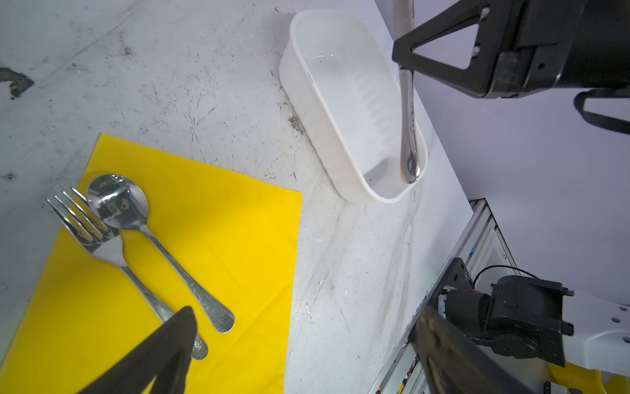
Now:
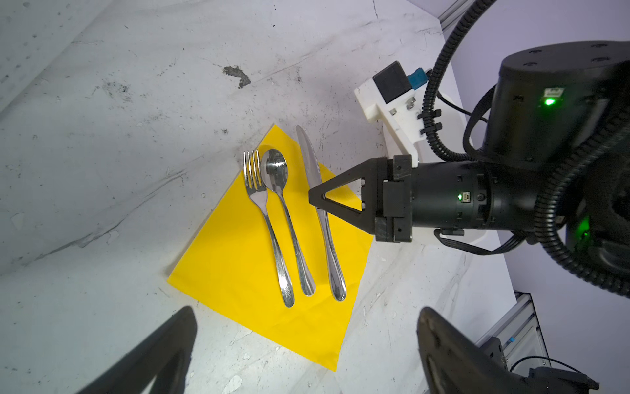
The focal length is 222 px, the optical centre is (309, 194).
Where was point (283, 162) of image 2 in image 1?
[131, 185]
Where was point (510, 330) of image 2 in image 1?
[470, 243]
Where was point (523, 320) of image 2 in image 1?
[481, 227]
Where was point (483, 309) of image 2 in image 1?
[441, 236]
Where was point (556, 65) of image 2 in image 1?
moved
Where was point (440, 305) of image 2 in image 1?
[395, 255]
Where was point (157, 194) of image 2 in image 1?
out of view
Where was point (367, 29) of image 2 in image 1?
out of view
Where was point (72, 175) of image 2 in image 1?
out of view
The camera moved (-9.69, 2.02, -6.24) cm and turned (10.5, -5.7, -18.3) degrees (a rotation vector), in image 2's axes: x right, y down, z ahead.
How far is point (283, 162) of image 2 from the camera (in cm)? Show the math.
In image 1: (131, 185)
Lens distortion: small
With the camera's turn undone = (131, 185) rotated by (-10.5, 5.7, 18.3) degrees = (171, 176)
Parallax in x = 171 − 283 = -112 px
Pixels from centre = 171 − 309 = -138 px
Depth = (focal length × move right − pixels from centre × move ahead) / parallax = (222 × (-9.69) − (-138) × (-6.24)) / (-112) = (-2151.18 − 861.12) / (-112) = -3012.3 / (-112) = 26.9 cm
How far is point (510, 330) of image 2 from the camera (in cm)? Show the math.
In image 1: (470, 243)
Lens distortion: small, but non-square pixels can throw off triangulation
Estimated depth ≈ 47.3 cm
